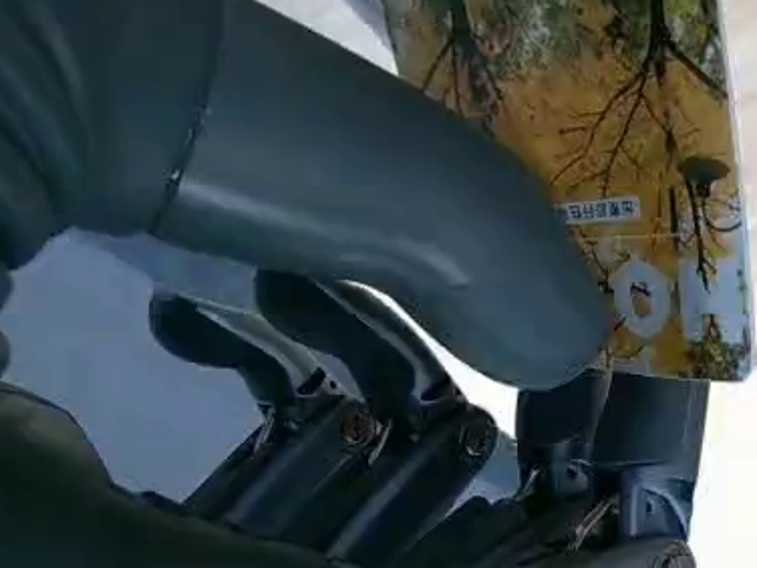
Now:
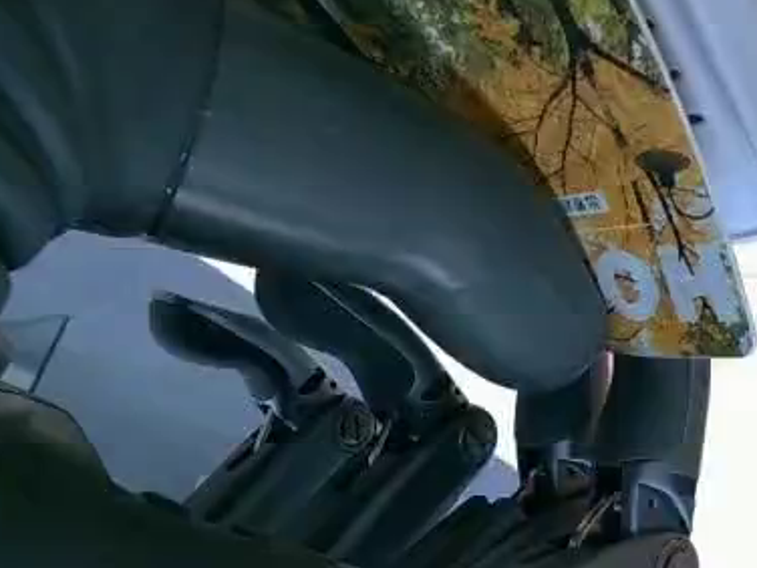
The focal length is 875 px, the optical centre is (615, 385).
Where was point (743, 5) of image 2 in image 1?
out of view
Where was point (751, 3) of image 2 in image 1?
out of view
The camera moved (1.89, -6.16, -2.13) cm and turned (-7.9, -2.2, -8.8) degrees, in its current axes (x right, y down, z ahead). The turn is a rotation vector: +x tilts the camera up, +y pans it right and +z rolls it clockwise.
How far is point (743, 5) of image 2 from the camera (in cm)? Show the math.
Same point in image 1: out of view, so can't triangulate
Estimated depth ≈ 10.5 cm
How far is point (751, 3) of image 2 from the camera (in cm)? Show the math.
Same point in image 1: out of view, so can't triangulate
Estimated depth ≈ 10.5 cm
